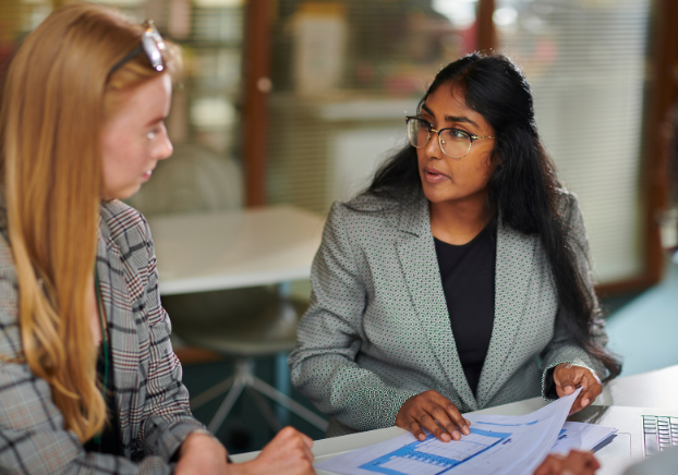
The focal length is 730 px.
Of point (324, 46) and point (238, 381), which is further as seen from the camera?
point (324, 46)

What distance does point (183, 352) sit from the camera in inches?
136

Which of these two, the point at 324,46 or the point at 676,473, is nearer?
the point at 676,473

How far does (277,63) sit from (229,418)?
1.67 meters

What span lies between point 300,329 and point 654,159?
12.7 feet

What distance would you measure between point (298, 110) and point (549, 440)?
8.96ft

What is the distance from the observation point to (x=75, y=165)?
0.93m

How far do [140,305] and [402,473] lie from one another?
19.5 inches

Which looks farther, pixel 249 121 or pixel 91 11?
pixel 249 121

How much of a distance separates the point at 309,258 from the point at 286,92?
1.36 metres

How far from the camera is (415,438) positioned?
3.95 feet

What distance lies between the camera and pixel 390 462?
1096 mm

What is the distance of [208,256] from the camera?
2445 millimetres

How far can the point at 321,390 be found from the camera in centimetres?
151

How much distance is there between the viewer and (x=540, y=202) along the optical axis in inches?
63.4

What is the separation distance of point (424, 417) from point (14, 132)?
2.56 feet

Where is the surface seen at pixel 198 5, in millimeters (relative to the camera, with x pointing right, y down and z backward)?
(-633, -1046, -3275)

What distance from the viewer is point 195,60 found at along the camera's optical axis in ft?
10.9

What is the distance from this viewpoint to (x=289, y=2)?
346 cm

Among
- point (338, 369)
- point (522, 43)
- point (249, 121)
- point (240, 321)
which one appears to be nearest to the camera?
point (338, 369)

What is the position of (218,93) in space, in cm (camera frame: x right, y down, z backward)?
(-57, -68, -342)

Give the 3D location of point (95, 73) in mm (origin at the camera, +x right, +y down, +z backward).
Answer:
(-309, -208, -920)

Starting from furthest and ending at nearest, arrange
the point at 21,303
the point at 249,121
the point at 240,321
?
the point at 249,121 → the point at 240,321 → the point at 21,303
